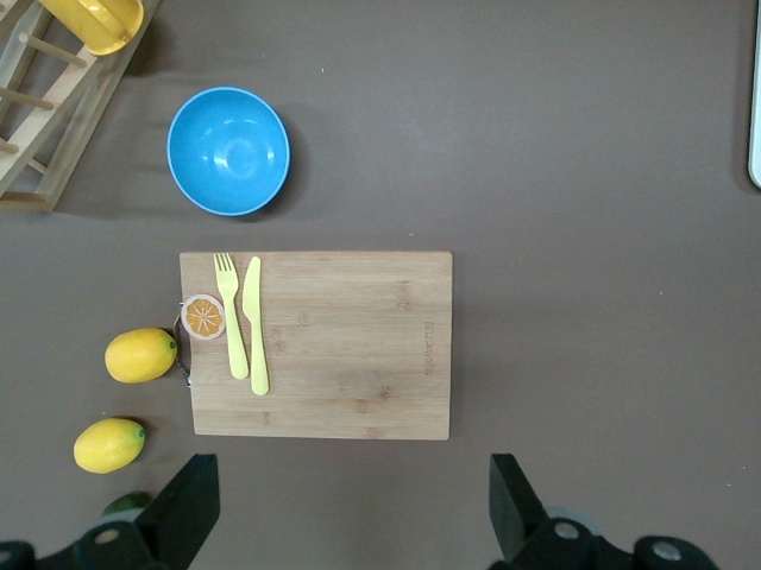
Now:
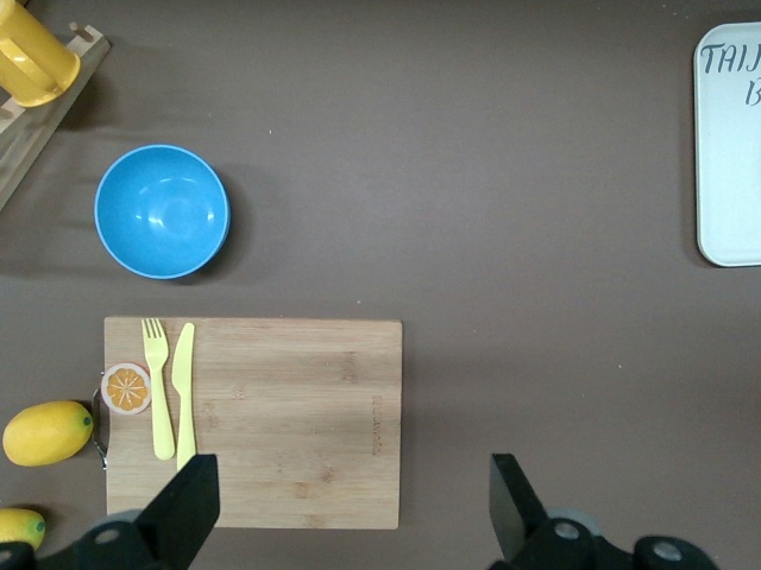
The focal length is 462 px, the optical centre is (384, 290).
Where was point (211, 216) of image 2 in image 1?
[271, 155]
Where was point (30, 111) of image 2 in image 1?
[101, 59]
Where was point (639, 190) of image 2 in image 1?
[691, 117]
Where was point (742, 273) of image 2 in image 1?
out of view
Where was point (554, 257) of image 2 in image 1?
[601, 187]
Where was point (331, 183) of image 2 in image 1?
[383, 120]
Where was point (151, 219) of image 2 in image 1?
[216, 159]
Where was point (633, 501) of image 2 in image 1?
[668, 417]
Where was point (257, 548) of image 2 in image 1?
[323, 455]
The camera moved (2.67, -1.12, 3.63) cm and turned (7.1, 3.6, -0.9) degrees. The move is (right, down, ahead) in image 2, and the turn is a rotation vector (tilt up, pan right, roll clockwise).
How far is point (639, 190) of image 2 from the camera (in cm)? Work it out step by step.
Same point in image 1: (691, 117)
Lens distortion: small
Corrected for the turn = (691, 117) rotated by (-7.1, -3.6, 0.9) degrees = (643, 189)
Parallax in x = 643 - 639 = 4 px, too small to triangulate
Depth by eye ≈ 51.9 cm
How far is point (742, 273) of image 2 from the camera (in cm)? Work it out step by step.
Same point in image 1: out of view, so can't triangulate
Depth by eye ≈ 52.4 cm
